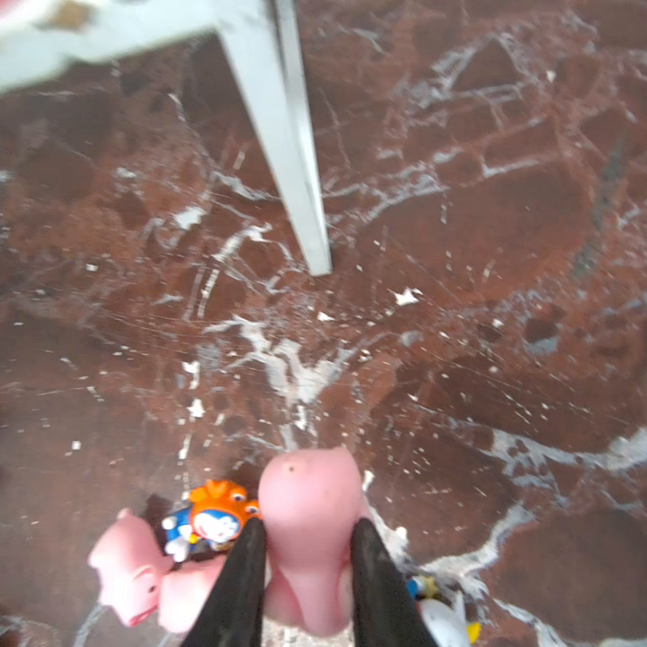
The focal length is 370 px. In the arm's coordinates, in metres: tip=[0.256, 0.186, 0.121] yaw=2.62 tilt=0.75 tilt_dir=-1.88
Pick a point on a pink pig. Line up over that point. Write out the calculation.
Pink pig: at (311, 497)
Spot straight below the gripper: (299, 534)
Error right in the picture: about 0.004 m
Error up in the picture: about 0.009 m
Picture right, in the arm's axes = (cos(yaw), sin(yaw)) = (cos(2.62), sin(2.62)) = (-0.867, 0.498)
Picture up, in the arm's axes = (-sin(yaw), cos(yaw)) = (-0.498, -0.867)
Move = error right * picture right + error up * picture up = 0.004 * (-0.867, 0.498) + 0.009 * (-0.498, -0.867) = (-0.008, -0.006) m
New position = tip + move = (0.256, 0.186) + (-0.008, -0.006) = (0.248, 0.180) m
Distance to move = sqrt((-0.008)^2 + (-0.006)^2) = 0.010 m
Lined up to begin with (within 0.02 m)? 0.010 < 0.02, so yes
